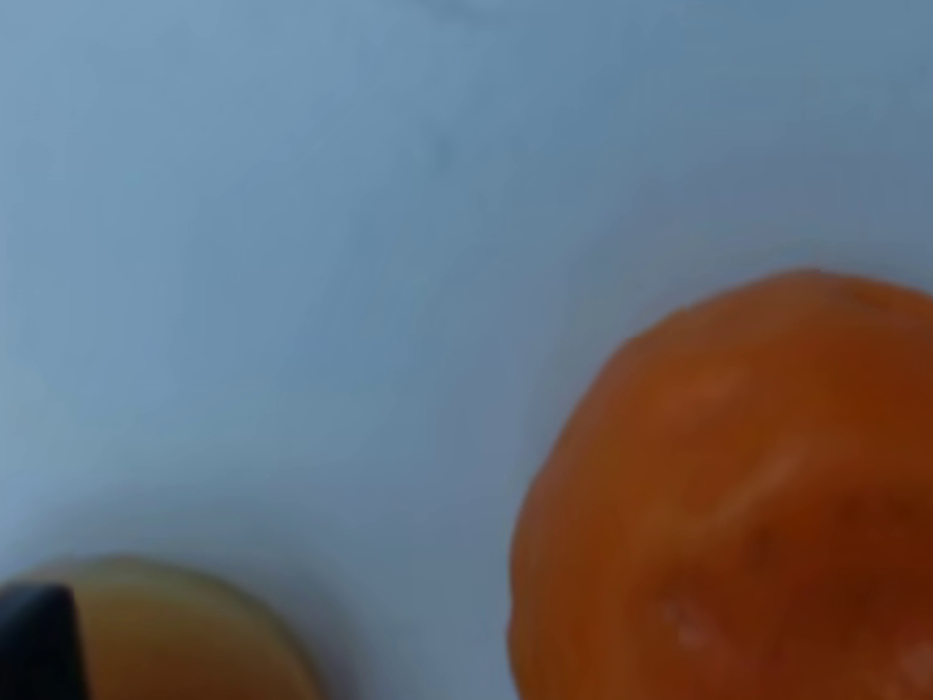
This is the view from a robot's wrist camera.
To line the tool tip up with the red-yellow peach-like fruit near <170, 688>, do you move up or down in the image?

down

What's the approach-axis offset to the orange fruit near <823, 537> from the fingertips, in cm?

1.1

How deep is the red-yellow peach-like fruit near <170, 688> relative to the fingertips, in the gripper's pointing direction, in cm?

3.1

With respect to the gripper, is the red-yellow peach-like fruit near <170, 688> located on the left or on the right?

left

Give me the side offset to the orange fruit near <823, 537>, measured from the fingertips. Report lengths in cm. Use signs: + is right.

2.3

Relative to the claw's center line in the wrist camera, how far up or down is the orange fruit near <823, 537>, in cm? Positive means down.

-0.4

